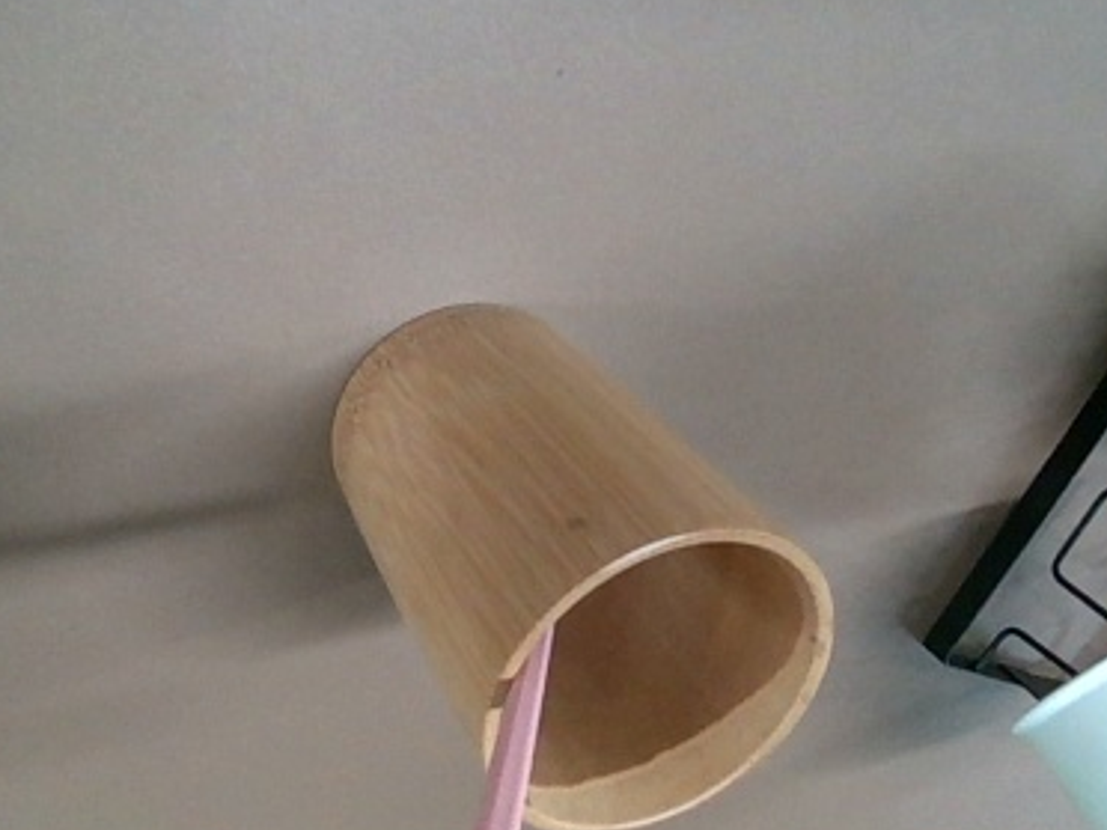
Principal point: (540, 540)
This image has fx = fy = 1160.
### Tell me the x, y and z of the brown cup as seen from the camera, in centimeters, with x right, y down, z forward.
(0.8, 0.6, 22.6)

